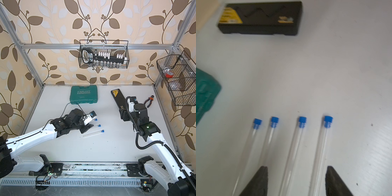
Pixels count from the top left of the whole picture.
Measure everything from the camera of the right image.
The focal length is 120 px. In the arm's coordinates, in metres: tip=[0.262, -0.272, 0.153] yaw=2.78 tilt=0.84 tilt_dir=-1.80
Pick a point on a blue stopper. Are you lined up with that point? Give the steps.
Blue stopper: pixel (328, 120)
Where the gripper would land if lowered straight down: (307, 161)
Gap right in the image ≈ 0.043 m
Gap up in the image ≈ 0.071 m
Image right, in the arm's axes = (cos(yaw), sin(yaw)) = (cos(2.78), sin(2.78)) = (-0.935, 0.354)
Image up, in the arm's axes = (-sin(yaw), cos(yaw)) = (-0.354, -0.935)
Move = gap right × image right + gap up × image up = 0.043 × (-0.935, 0.354) + 0.071 × (-0.354, -0.935) = (-0.065, -0.051) m
Goal = tip + move = (0.262, -0.272) + (-0.065, -0.051) = (0.197, -0.323) m
Distance to move = √((-0.065)² + (-0.051)²) = 0.083 m
Lined up (within 0.02 m)? 0.083 ≥ 0.02, so no
